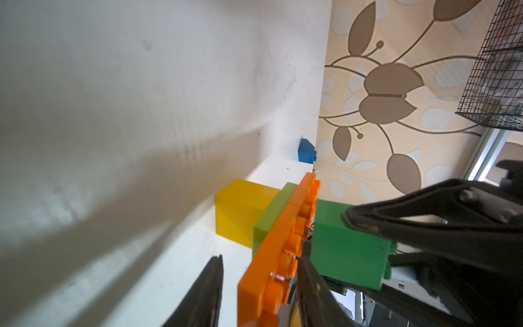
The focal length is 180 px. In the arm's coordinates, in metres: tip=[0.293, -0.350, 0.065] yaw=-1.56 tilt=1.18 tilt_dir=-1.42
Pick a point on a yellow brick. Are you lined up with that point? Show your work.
Yellow brick: pixel (240, 211)
Spot straight below the gripper: (191, 241)
Error right in the picture ~ 0.025 m
Error up in the picture ~ 0.010 m
Picture right, in the arm's axes = (cos(yaw), sin(yaw)) = (cos(-1.56), sin(-1.56)) = (0.011, -1.000)
Picture up, in the arm's axes = (-sin(yaw), cos(yaw)) = (1.000, 0.011)
Move = error right * picture right + error up * picture up = 0.025 * (0.011, -1.000) + 0.010 * (1.000, 0.011) = (0.010, -0.025) m
Goal = tip + move = (0.293, -0.350) + (0.010, -0.025) = (0.303, -0.375) m
Distance to move = sqrt(0.010**2 + (-0.025)**2) = 0.027 m
Lined up (within 0.02 m)? 0.027 >= 0.02, so no
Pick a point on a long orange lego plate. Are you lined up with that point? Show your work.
Long orange lego plate: pixel (271, 255)
Spot straight below the gripper: (191, 241)
Error right in the picture ~ -0.008 m, ignoring height (the point only appears right of the landing spot because of the viewpoint)
Error up in the picture ~ 0.018 m, ignoring height (the point only appears below the landing spot because of the viewpoint)
Picture right, in the arm's axes = (cos(yaw), sin(yaw)) = (cos(-1.56), sin(-1.56)) = (0.011, -1.000)
Picture up, in the arm's axes = (-sin(yaw), cos(yaw)) = (1.000, 0.011)
Move = error right * picture right + error up * picture up = -0.008 * (0.011, -1.000) + 0.018 * (1.000, 0.011) = (0.018, 0.008) m
Goal = tip + move = (0.293, -0.350) + (0.018, 0.008) = (0.311, -0.342) m
Distance to move = sqrt(0.018**2 + 0.008**2) = 0.01970 m
Lined up (within 0.02 m)? 0.01970 < 0.02, so yes
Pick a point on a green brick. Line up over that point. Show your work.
Green brick: pixel (347, 248)
Spot straight below the gripper: (191, 241)
Error right in the picture ~ 0.026 m
Error up in the picture ~ 0.004 m
Picture right, in the arm's axes = (cos(yaw), sin(yaw)) = (cos(-1.56), sin(-1.56)) = (0.011, -1.000)
Picture up, in the arm's axes = (-sin(yaw), cos(yaw)) = (1.000, 0.011)
Move = error right * picture right + error up * picture up = 0.026 * (0.011, -1.000) + 0.004 * (1.000, 0.011) = (0.004, -0.026) m
Goal = tip + move = (0.293, -0.350) + (0.004, -0.026) = (0.297, -0.376) m
Distance to move = sqrt(0.004**2 + (-0.026)**2) = 0.026 m
Lined up to begin with (within 0.02 m)? 0.026 >= 0.02, so no
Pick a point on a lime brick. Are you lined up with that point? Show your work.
Lime brick: pixel (268, 215)
Spot straight below the gripper: (191, 241)
Error right in the picture ~ 0.021 m
Error up in the picture ~ 0.015 m
Picture right, in the arm's axes = (cos(yaw), sin(yaw)) = (cos(-1.56), sin(-1.56)) = (0.011, -1.000)
Picture up, in the arm's axes = (-sin(yaw), cos(yaw)) = (1.000, 0.011)
Move = error right * picture right + error up * picture up = 0.021 * (0.011, -1.000) + 0.015 * (1.000, 0.011) = (0.015, -0.021) m
Goal = tip + move = (0.293, -0.350) + (0.015, -0.021) = (0.308, -0.371) m
Distance to move = sqrt(0.015**2 + (-0.021)**2) = 0.026 m
Lined up (within 0.02 m)? 0.026 >= 0.02, so no
